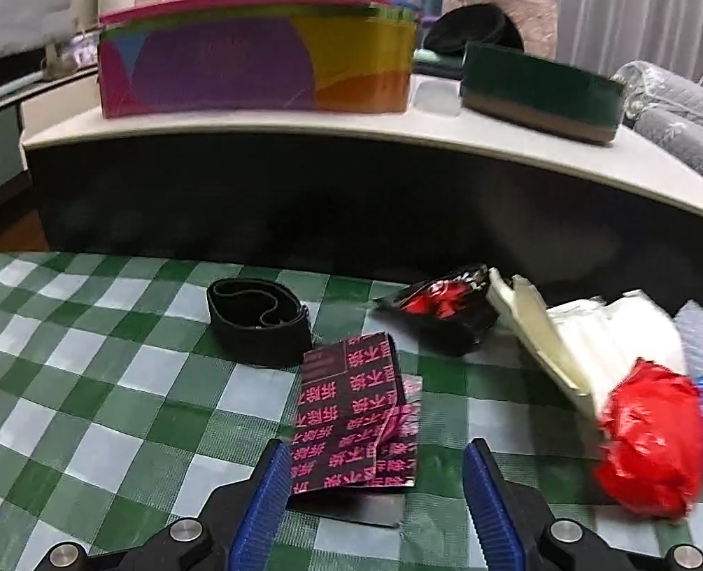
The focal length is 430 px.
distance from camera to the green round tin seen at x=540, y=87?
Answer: about 0.270 metres
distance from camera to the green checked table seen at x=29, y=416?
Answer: about 0.173 metres
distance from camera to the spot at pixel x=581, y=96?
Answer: about 0.266 metres
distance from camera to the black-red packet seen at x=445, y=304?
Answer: about 0.227 metres
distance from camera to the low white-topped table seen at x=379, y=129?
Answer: about 0.234 metres
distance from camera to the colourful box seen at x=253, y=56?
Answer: about 0.246 metres
